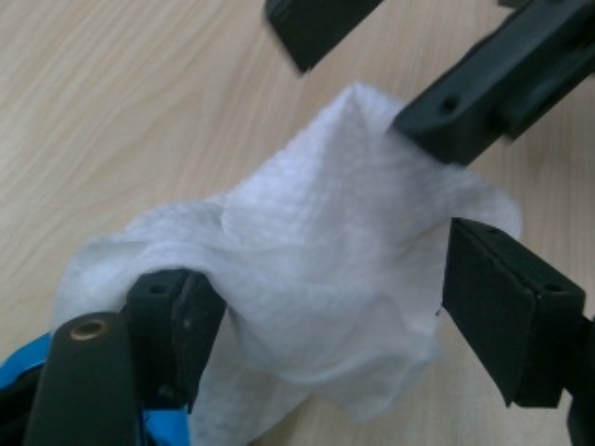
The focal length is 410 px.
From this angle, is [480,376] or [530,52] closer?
[530,52]

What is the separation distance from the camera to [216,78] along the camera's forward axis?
0.207 m

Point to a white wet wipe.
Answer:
(341, 261)

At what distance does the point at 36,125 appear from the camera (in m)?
0.182

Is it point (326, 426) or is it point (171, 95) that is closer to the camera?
point (326, 426)

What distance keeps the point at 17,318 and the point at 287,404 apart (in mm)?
99

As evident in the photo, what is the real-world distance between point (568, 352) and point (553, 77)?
5.1 cm

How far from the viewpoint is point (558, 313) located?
6.2 cm

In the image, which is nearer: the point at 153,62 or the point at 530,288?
the point at 530,288

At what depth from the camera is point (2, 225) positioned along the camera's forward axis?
0.513 ft

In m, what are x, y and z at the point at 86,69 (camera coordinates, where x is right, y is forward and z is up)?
(-0.106, 0.202, 0.077)

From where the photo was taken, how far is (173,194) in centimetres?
17.1

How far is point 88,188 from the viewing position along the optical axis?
16.8 centimetres

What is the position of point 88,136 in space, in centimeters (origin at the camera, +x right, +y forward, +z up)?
(-9.4, 18.1, 3.9)

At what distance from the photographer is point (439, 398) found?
0.460 ft

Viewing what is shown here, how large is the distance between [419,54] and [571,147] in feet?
0.314

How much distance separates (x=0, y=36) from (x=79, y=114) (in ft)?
0.238

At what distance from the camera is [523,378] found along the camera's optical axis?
0.064 meters
